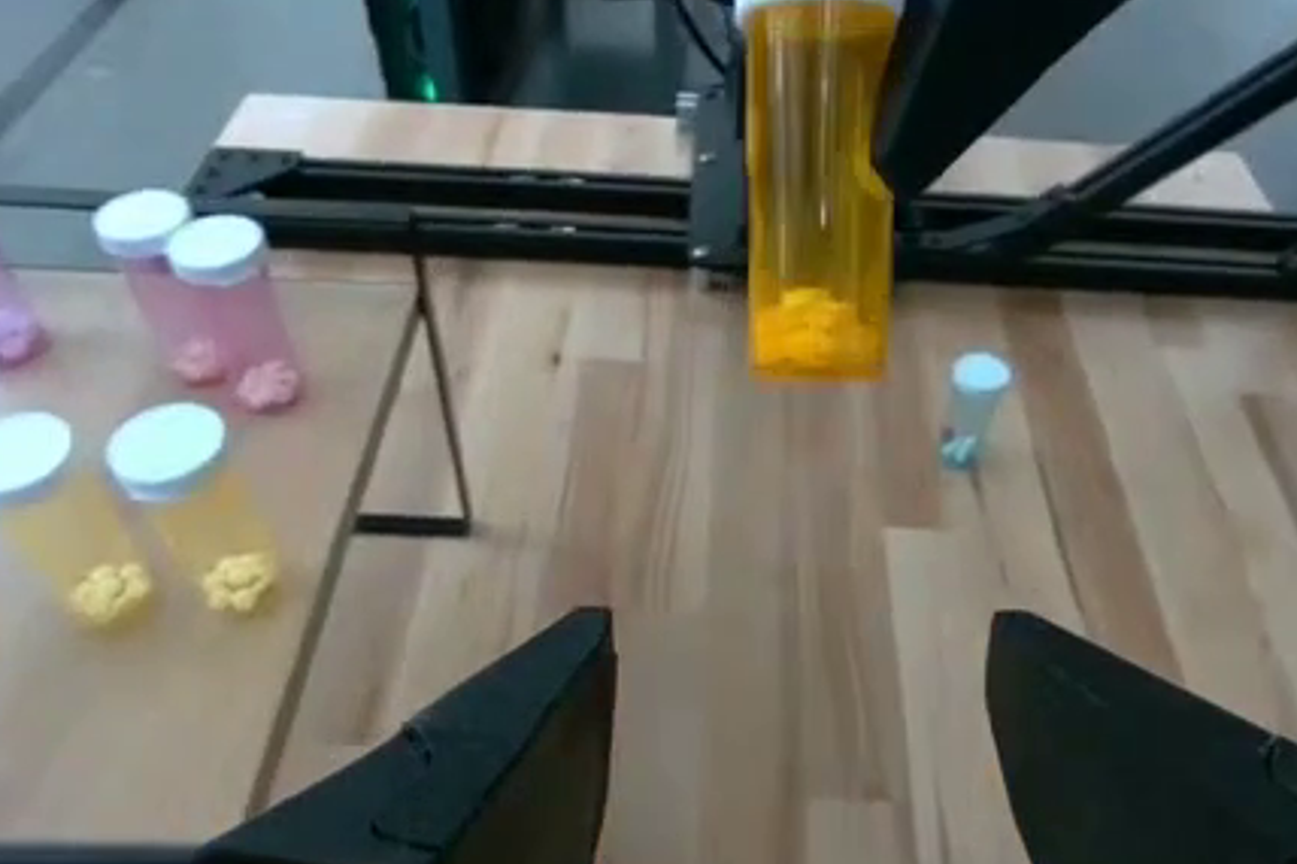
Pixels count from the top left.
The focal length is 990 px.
<question>Let's figure out how wide the white cap seen at (168, 444) is. Measure in cm. Answer in JSON.</question>
<answer>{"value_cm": 2.6}</answer>
